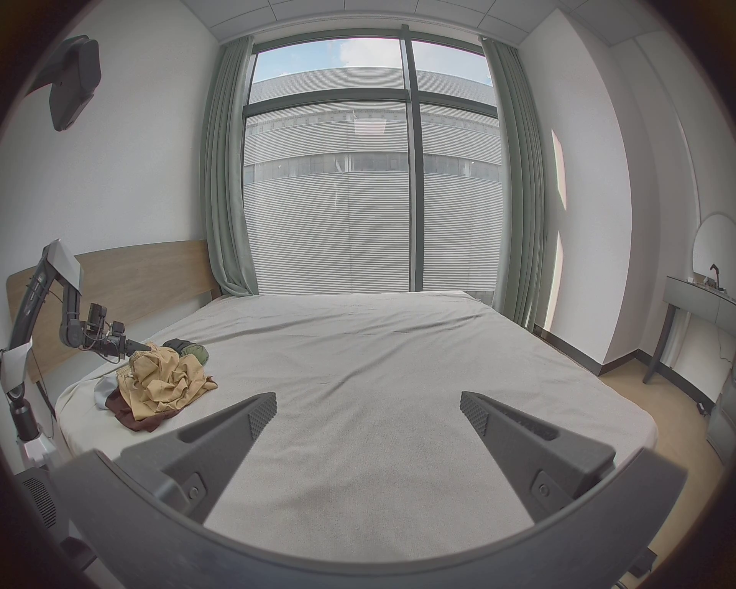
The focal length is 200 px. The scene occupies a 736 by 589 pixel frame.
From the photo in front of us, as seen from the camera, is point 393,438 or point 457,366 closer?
point 393,438

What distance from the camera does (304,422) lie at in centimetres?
39.6

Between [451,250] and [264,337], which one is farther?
[451,250]

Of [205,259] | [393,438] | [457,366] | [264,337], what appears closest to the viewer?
[393,438]

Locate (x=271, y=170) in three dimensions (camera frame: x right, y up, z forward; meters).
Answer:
(-0.783, 1.008, 1.352)

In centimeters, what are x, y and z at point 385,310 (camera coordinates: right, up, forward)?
(9.9, -8.8, 111.0)

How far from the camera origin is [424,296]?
1.370 metres

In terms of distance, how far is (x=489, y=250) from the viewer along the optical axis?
146.2 cm

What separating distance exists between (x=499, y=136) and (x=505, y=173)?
450mm

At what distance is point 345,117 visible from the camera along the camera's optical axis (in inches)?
50.31

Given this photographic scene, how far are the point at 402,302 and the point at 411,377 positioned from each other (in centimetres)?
73.8

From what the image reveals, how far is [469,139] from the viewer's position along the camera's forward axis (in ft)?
4.134

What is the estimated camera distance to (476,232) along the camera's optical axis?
4.688 ft

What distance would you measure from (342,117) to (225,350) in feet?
5.923

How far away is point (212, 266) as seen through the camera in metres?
1.268

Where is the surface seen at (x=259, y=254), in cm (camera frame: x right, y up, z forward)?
(-90.0, 34.0, 151.2)

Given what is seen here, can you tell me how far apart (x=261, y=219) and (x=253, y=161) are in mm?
519

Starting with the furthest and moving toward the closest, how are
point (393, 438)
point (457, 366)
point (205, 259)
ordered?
point (205, 259) → point (457, 366) → point (393, 438)

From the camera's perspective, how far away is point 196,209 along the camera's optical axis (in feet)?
3.801

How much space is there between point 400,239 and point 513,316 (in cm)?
115.8

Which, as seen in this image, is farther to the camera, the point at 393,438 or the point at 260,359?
the point at 260,359

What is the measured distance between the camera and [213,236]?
1232 millimetres

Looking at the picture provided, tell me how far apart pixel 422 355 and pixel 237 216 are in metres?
1.535
